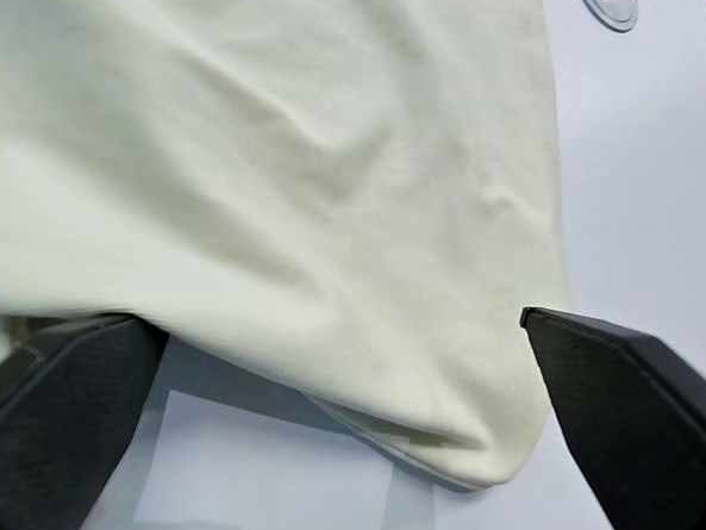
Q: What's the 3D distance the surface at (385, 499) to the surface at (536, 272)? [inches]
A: I'd say 4.6 inches.
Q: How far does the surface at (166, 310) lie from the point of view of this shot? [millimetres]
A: That's 81 millimetres.
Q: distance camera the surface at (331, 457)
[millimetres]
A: Roughly 117 millimetres.
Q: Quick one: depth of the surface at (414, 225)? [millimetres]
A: It's about 144 millimetres away.
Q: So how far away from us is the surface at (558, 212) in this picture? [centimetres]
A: I'd estimate 18.4 centimetres.
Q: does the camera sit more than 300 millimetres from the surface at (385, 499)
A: no
